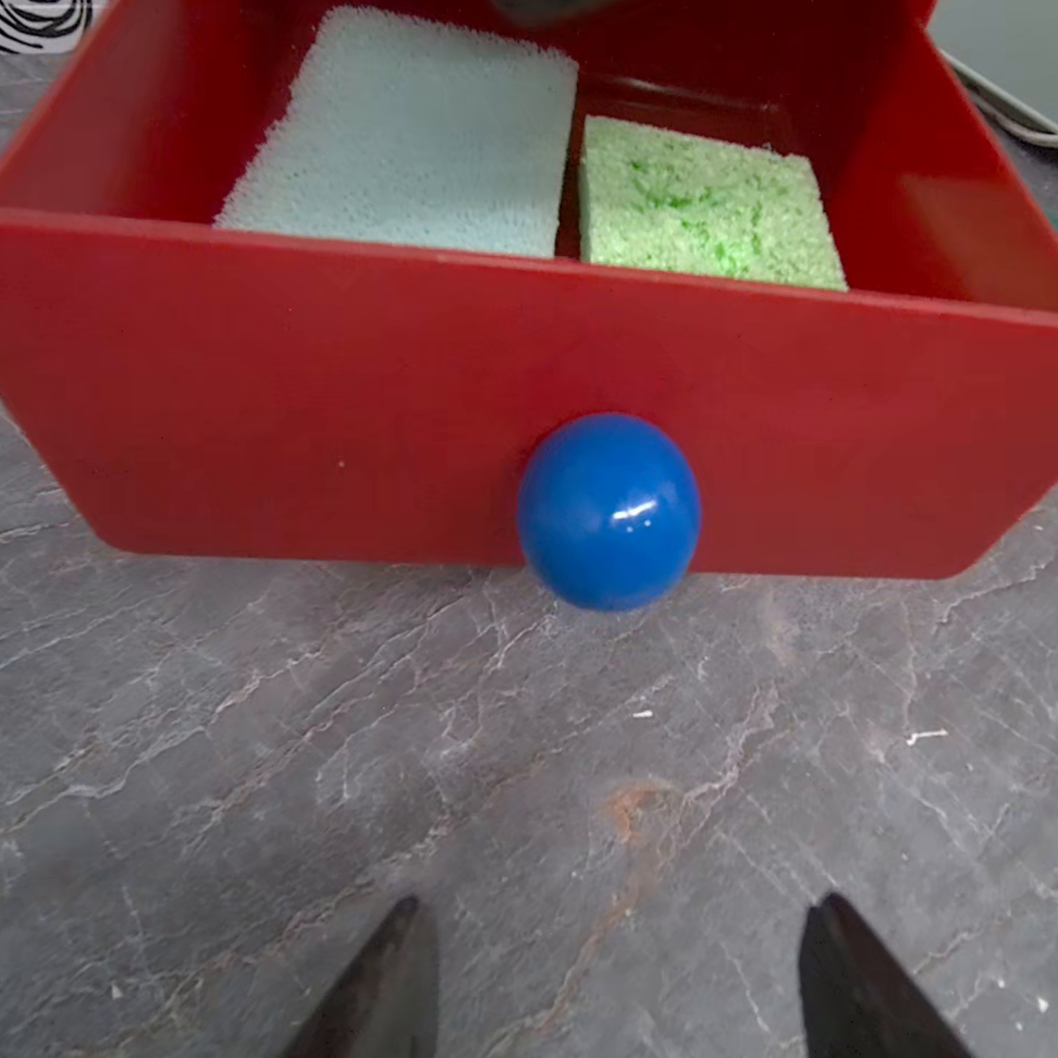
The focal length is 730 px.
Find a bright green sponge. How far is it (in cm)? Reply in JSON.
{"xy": [713, 208], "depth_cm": 19.7}
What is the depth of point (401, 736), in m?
0.20
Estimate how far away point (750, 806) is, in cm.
20.8
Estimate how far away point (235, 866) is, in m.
0.17
